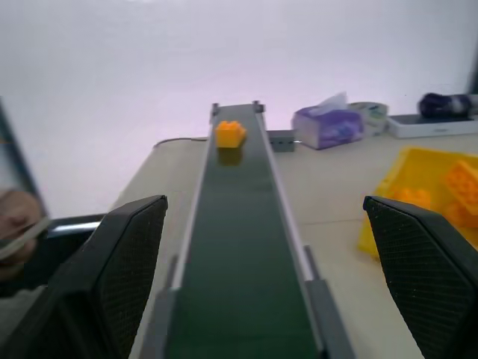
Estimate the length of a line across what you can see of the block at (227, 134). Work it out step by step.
Real span ≈ 4.6 cm
Edge pixels: (216, 134), (245, 134)
Span in the image = 245 - 216 = 29 px
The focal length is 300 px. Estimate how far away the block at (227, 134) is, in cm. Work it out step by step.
Distance from the camera = focal length × real span / span in the image = 300 × 4.6 / 29 = 47.6 cm
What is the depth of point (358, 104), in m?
0.691
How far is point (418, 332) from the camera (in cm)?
7.4
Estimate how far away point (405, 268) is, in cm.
7.9
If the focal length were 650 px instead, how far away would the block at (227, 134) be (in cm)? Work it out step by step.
Distance from the camera = focal length × real span / span in the image = 650 × 4.6 / 29 = 103.1 cm
